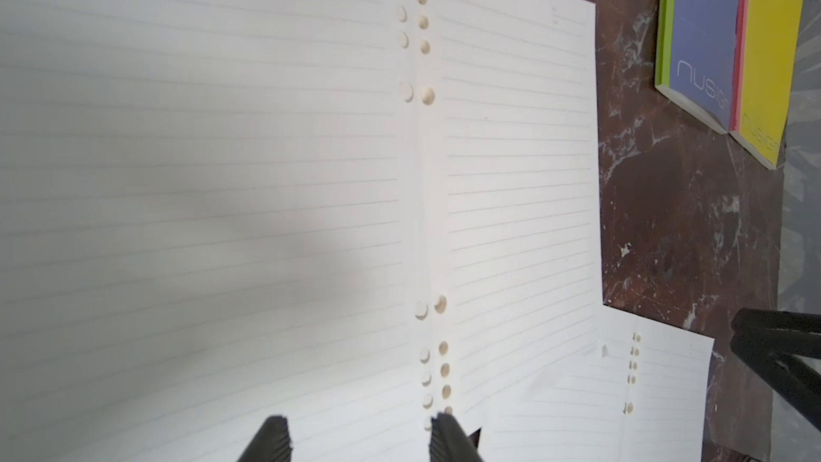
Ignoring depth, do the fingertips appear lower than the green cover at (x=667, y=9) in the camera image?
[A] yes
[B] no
A
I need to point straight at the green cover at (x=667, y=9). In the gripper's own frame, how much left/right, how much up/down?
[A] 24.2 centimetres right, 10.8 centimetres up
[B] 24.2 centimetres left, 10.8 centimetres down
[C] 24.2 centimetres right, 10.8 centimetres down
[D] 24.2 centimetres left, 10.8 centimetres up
A
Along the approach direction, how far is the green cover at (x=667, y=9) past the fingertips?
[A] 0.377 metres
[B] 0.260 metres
B
